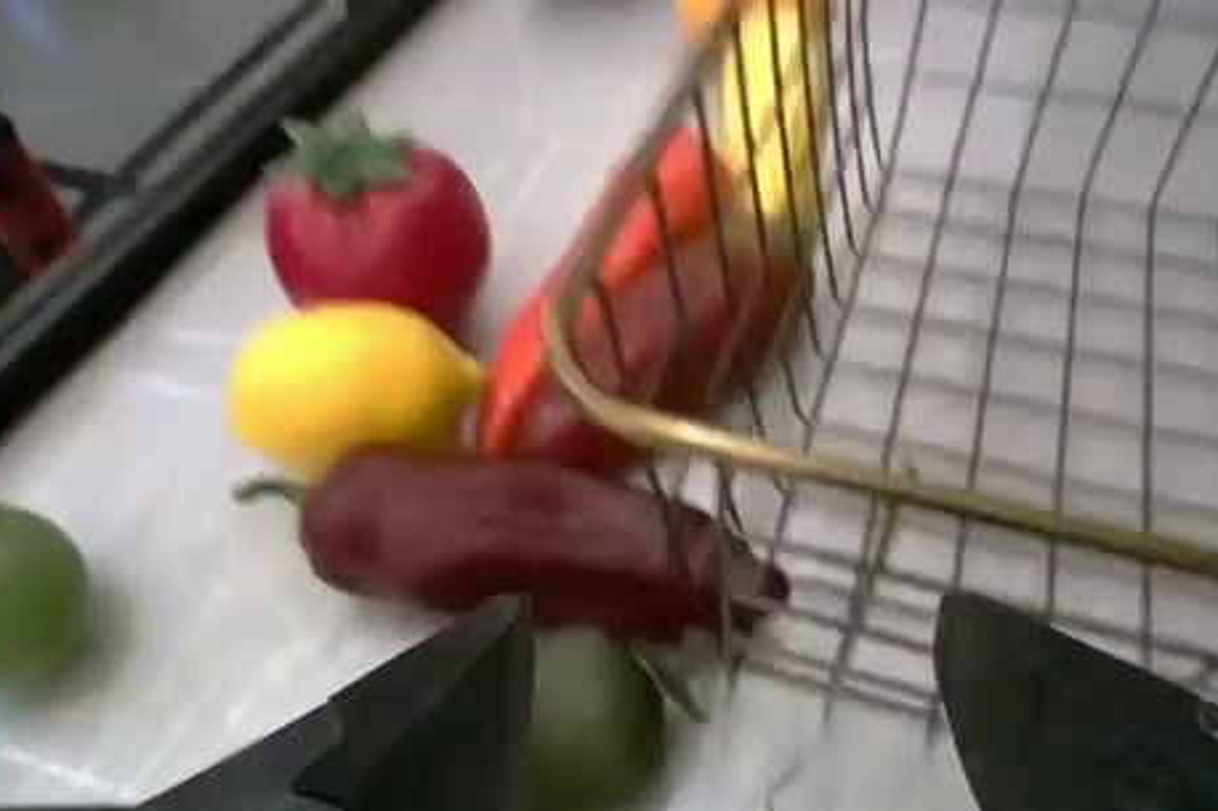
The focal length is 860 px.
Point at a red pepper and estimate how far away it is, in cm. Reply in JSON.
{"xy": [442, 533], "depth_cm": 21.5}
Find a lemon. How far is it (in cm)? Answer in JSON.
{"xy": [355, 376], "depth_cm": 23.5}
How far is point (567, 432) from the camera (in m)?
0.247
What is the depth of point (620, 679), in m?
0.188
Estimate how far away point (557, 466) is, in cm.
23.0
